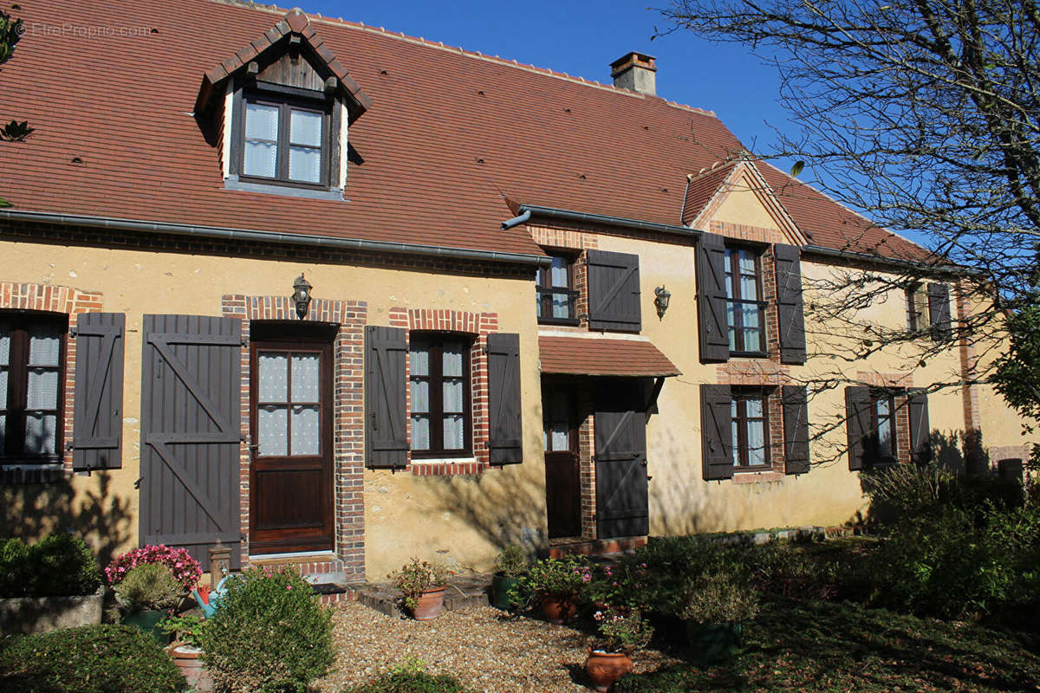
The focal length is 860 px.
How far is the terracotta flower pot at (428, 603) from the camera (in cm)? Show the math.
Edge pixels: (428, 590), (428, 619)
Real size ≈ 27.4 cm
Apparent size = 619 − 590 = 29 px
Distance from the camera = focal length × real size ÷ apparent size = 860 × 27.4 ÷ 29 = 812.6 cm
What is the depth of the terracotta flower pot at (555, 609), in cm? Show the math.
Edge pixels: (540, 605), (577, 605)
Real size ≈ 33.7 cm
Apparent size = 577 − 540 = 37 px
Distance from the camera = focal length × real size ÷ apparent size = 860 × 33.7 ÷ 37 = 783.3 cm
